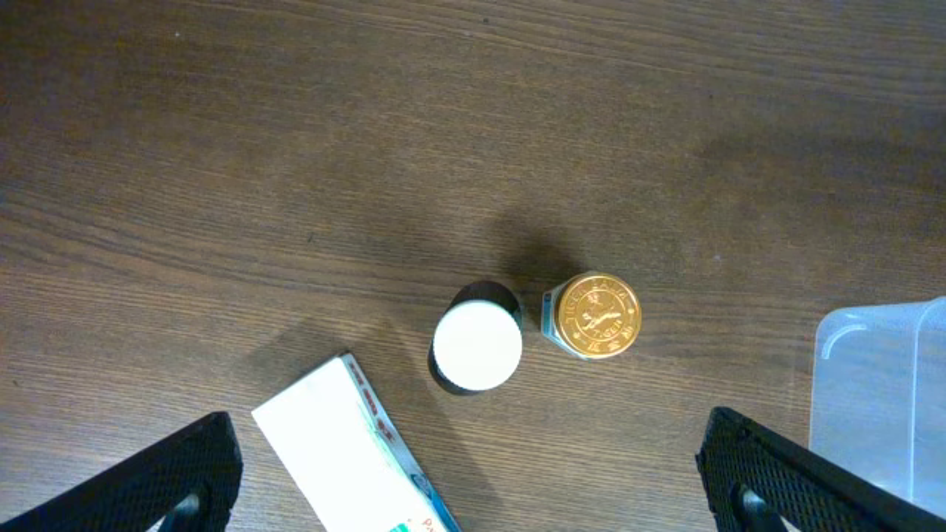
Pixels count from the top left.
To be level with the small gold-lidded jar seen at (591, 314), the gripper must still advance 5 in.
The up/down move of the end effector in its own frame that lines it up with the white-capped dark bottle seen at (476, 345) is 1 in down.
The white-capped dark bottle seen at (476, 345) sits 3 in from the gripper's fingertips.
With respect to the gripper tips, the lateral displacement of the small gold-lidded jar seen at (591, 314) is 2 in to the right.
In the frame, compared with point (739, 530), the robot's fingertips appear higher.
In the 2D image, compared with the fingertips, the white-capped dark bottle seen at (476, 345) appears higher.
